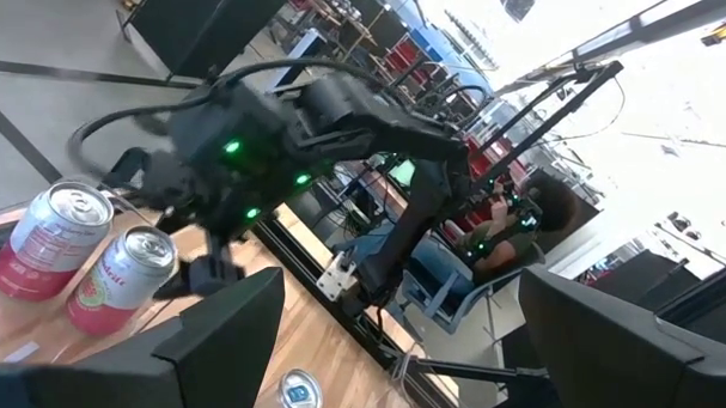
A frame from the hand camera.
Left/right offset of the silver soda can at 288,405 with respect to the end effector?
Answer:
From here, 9 centimetres to the left.
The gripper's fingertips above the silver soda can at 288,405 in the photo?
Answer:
Yes.
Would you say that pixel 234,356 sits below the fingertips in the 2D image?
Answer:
Yes.
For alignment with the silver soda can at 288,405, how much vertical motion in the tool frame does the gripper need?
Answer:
Around 25 centimetres down, I think.
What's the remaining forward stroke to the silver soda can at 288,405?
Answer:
20 centimetres forward.
